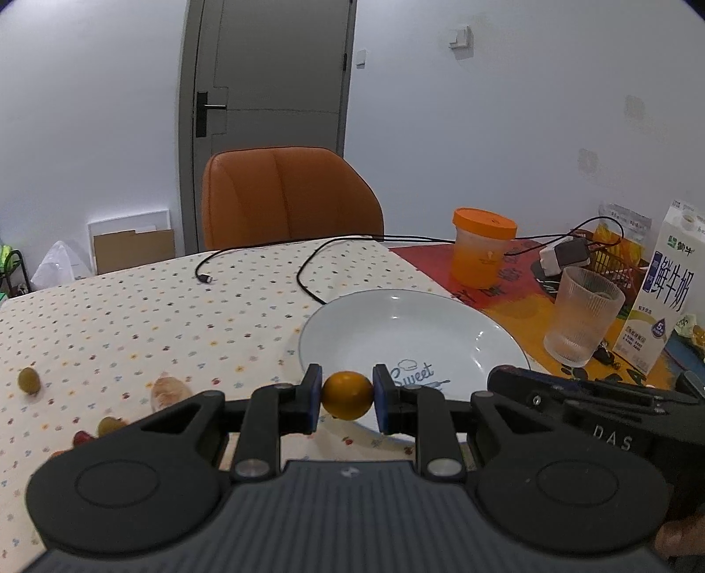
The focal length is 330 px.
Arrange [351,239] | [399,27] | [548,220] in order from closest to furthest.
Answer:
[351,239] < [548,220] < [399,27]

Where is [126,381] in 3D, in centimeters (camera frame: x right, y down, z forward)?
(-20.9, 8.1, 24.8)

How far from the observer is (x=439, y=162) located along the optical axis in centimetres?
112.1

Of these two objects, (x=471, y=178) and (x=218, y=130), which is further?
(x=218, y=130)

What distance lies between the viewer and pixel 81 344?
276 millimetres

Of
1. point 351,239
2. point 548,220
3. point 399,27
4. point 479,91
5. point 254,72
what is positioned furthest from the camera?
point 254,72

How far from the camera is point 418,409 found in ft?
0.291

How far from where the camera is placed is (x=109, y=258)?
4.328 ft

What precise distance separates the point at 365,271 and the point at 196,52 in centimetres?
149.2

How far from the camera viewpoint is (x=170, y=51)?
3.484ft

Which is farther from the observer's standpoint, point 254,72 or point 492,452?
point 254,72

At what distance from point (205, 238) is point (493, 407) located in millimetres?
560

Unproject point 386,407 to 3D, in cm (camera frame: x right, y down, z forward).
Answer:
(1.2, 3.7, 10.2)

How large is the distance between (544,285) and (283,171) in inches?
23.86

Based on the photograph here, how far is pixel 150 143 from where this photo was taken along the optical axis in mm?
1251

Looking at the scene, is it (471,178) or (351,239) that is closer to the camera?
(351,239)

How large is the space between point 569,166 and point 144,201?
1.753 metres

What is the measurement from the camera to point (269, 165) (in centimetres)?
68.5

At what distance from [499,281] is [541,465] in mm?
516

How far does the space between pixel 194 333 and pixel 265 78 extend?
1545mm

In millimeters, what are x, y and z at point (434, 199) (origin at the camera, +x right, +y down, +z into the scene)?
(322, -366, 1189)

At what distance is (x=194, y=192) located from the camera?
4.806 feet

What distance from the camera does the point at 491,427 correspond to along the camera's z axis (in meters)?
0.073
